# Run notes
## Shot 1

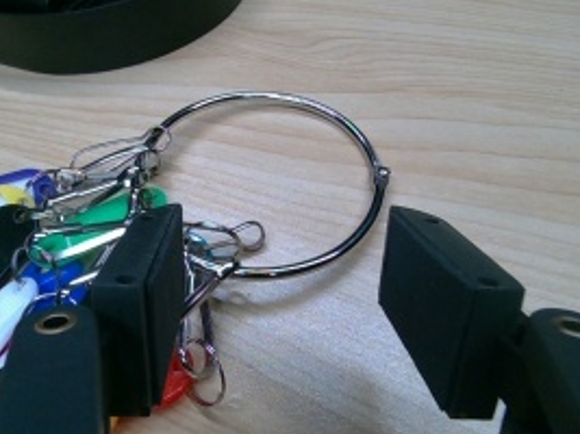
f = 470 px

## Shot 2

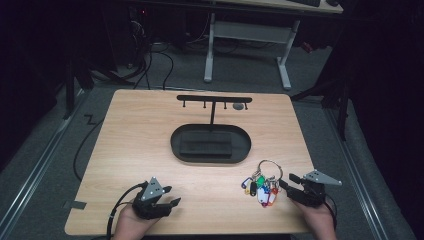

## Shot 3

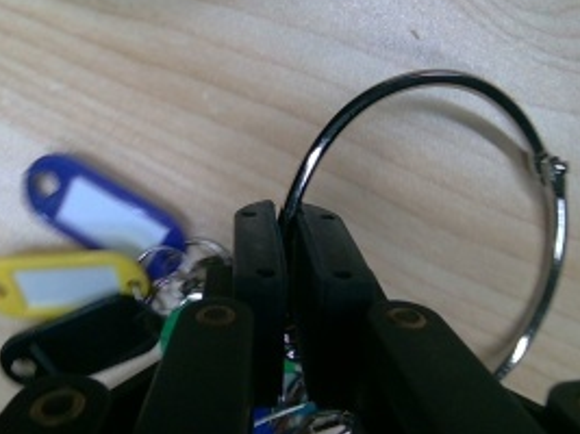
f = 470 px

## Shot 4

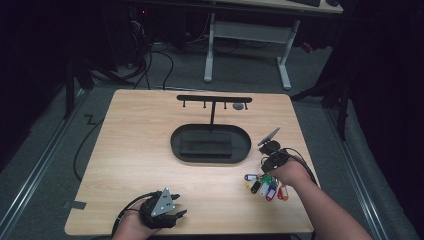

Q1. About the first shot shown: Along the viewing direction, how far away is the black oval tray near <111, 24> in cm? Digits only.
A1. 19.5

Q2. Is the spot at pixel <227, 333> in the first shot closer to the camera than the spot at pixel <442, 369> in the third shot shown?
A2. no

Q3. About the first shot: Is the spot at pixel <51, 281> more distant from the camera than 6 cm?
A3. yes

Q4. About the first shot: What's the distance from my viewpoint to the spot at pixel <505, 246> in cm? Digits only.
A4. 14.9

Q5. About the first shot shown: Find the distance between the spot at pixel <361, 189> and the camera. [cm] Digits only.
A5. 16.3

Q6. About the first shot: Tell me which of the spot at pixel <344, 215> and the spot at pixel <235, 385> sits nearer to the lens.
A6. spot at pixel <235, 385>

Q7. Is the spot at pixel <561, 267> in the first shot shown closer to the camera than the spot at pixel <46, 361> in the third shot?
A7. no

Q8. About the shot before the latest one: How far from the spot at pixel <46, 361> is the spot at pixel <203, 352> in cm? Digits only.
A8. 8.4

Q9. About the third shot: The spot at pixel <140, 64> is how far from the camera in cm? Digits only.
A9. 12.2

